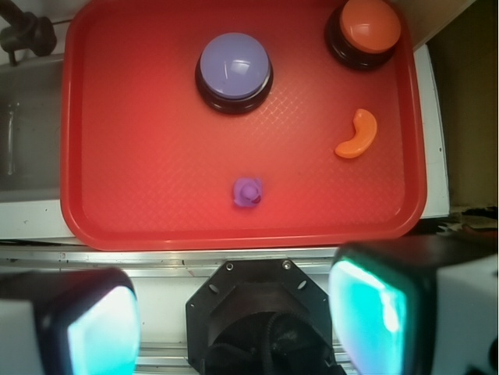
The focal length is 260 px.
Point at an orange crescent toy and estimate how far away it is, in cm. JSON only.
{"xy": [358, 135], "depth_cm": 28.1}
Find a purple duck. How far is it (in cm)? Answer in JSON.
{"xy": [248, 193], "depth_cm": 27.0}
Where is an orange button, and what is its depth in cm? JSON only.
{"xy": [370, 26], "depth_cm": 26.3}
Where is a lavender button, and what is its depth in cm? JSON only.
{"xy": [235, 66], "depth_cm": 25.9}
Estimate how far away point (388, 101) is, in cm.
29.5
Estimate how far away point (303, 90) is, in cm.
29.3
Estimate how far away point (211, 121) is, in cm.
29.1
